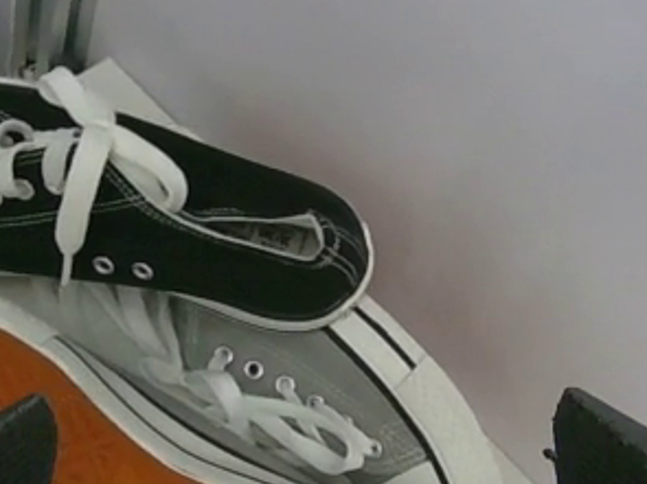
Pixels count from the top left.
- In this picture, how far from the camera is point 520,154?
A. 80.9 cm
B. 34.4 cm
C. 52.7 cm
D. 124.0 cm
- B
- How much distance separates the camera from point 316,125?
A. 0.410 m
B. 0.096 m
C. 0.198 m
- A
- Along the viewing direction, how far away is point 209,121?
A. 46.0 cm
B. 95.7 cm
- A
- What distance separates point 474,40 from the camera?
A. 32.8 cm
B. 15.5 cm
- A
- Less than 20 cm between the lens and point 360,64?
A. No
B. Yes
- A
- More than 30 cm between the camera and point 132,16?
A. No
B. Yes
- B
